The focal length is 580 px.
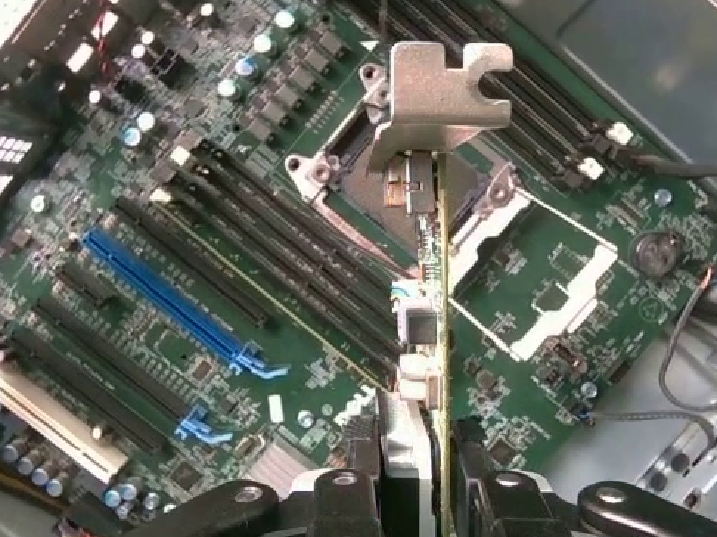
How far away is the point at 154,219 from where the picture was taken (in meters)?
0.279

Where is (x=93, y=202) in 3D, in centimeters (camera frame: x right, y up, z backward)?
(-12.7, 3.2, -28.1)

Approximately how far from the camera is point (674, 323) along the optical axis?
0.937 feet

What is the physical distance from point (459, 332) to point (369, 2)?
0.162 metres

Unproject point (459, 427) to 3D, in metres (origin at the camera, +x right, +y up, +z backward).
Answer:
(0.025, -0.040, -0.144)

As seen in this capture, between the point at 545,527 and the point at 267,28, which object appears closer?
the point at 545,527

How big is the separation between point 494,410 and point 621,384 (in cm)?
6.8

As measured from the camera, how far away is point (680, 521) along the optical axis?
0.092 meters

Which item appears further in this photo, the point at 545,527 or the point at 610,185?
the point at 610,185

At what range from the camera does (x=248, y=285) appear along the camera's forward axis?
280 millimetres

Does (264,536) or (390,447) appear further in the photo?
(390,447)

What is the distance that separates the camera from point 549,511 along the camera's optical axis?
0.320 ft

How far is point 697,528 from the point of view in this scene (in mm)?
90

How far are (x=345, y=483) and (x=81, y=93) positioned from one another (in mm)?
242

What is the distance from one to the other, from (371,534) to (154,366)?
0.226 meters

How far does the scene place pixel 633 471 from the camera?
0.304 meters

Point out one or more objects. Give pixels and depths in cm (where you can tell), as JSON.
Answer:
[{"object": "round coin battery", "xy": [652, 251], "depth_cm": 27.2}, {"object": "gpu", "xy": [428, 288]}, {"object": "green motherboard", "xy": [205, 195], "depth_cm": 27.6}, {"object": "processor socket", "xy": [465, 185], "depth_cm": 27.4}]

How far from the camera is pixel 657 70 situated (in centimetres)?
22.4
